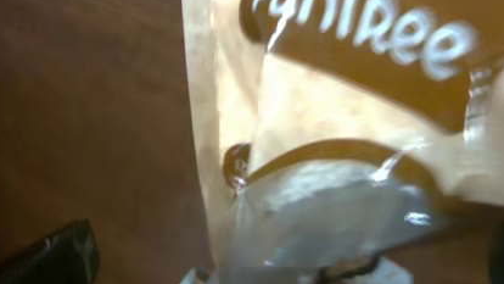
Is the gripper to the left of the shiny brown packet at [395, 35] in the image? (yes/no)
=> yes
